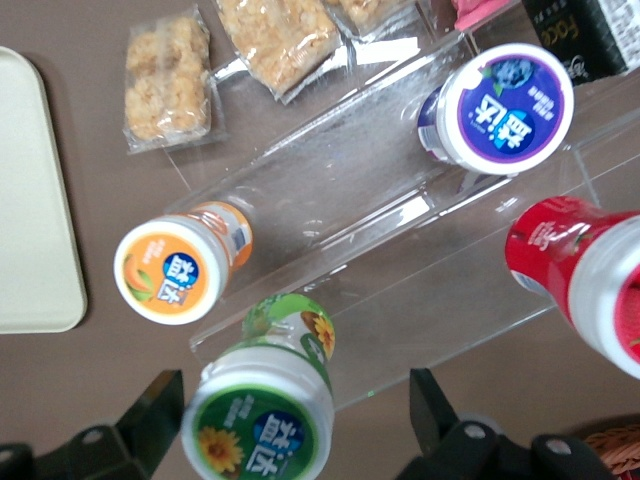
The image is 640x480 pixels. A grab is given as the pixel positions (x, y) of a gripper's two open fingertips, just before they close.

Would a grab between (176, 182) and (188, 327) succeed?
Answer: Yes

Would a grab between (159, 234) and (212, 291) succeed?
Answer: No

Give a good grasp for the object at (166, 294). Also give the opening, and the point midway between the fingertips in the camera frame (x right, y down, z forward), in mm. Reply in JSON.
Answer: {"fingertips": [[152, 201], [229, 314]], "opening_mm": 77, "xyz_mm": [-75, 11, 218]}

